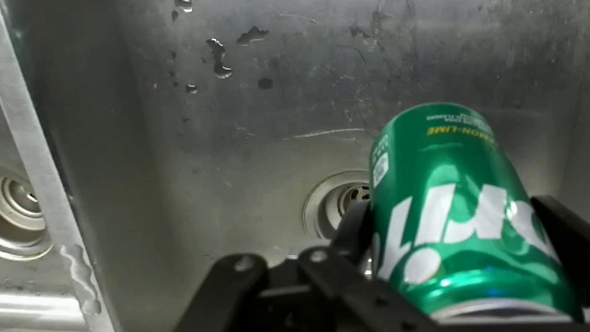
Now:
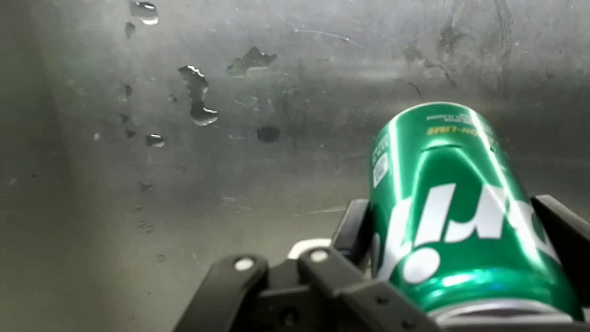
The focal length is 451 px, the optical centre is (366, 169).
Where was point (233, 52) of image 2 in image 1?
[241, 29]
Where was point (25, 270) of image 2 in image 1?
[119, 166]
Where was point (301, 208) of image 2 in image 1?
[288, 133]
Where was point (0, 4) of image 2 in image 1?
[101, 2]
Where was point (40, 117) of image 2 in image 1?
[122, 72]
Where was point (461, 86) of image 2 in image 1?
[387, 49]
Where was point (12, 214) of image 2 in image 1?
[112, 131]
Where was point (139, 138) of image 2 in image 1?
[181, 87]
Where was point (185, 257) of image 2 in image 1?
[212, 169]
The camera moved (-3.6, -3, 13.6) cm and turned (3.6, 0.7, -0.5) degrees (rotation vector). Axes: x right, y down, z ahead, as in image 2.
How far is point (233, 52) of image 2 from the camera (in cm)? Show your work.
Same point in image 1: (241, 29)
Lens distortion: small
Without the rotation = (241, 29) rotated by (-3.6, -0.7, 0.5) degrees = (238, 58)
Disparity in y = 58 - 52 = 6 px, too small to triangulate
Depth ≈ 23.3 cm
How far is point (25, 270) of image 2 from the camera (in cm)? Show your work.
Same point in image 1: (119, 166)
Lens distortion: small
Without the rotation = (119, 166) rotated by (-3.6, -0.7, 0.5) degrees = (111, 192)
Disparity in x = 111 - 25 = 86 px
Pixels from centre = 111 - 366 = -255 px
Depth = (focal length × move right - pixels from centre × move ahead) / disparity = (451 × (-3.6) - (-255) × 13.6) / 86 = (-1623.6 - (-3468)) / 86 = 1844.4 / 86 = 21.4 cm
